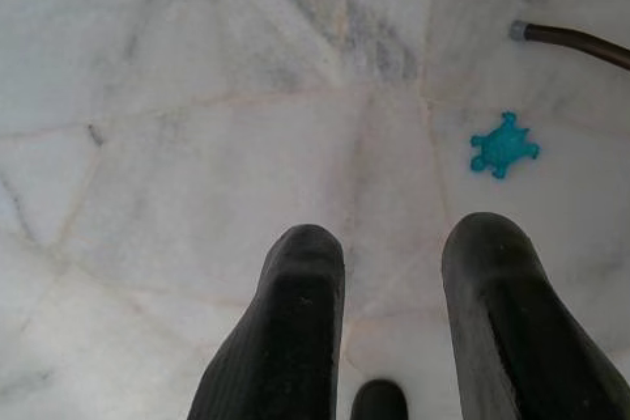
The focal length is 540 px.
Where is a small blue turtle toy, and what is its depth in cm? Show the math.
Pixel: (505, 144)
Edge pixels: (471, 165), (529, 130)
Apparent size = sqrt((529 - 471)**2 + (165 - 130)**2) = 68 px
True size ~ 9.0 cm
Distance from the camera = focal length * true size / apparent size = 540 * 9.0 / 68 = 71.5 cm
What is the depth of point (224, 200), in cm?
67.6
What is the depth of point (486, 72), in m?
0.721
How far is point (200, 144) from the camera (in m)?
0.684
